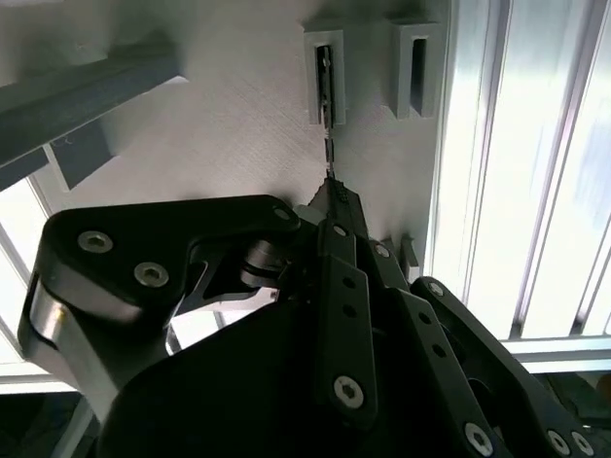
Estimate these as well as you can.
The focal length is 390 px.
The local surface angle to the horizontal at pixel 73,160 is 88°.
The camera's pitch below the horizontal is 59°.
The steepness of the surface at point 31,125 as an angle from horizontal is 88°.
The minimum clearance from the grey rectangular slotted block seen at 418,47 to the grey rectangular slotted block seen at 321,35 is 1.9 centimeters.
